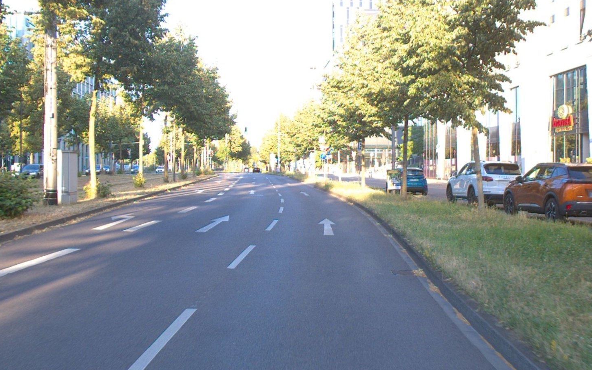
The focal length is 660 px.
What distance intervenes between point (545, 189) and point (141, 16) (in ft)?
49.0

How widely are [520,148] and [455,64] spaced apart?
33.3 m

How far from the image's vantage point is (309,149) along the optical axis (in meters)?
74.7

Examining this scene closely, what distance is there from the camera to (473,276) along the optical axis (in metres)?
8.36

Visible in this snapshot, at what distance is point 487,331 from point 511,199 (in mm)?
13463

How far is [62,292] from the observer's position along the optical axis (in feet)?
26.3

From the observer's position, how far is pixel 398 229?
589 inches

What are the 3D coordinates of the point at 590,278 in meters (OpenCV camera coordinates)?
(3.72, 1.12, 8.29)

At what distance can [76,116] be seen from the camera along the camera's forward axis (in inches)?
2514

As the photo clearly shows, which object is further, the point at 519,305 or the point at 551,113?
the point at 551,113

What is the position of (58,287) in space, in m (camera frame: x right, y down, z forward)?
(-2.96, 1.22, 8.35)

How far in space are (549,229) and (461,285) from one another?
5480 mm

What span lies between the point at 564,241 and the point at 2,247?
384 inches

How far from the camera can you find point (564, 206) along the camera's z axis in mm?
15499

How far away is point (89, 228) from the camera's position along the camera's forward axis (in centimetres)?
1549

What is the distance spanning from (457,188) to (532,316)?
20.0 m

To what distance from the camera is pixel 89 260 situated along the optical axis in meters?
10.5

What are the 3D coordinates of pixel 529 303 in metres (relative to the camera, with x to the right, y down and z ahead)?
(2.40, 1.15, 6.74)

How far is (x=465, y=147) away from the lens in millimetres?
59138

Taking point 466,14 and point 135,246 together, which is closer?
point 135,246

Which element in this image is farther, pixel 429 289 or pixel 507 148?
pixel 507 148

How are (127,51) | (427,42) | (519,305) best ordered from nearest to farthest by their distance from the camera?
(519,305) → (427,42) → (127,51)

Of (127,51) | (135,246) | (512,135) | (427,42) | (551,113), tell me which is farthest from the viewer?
(512,135)
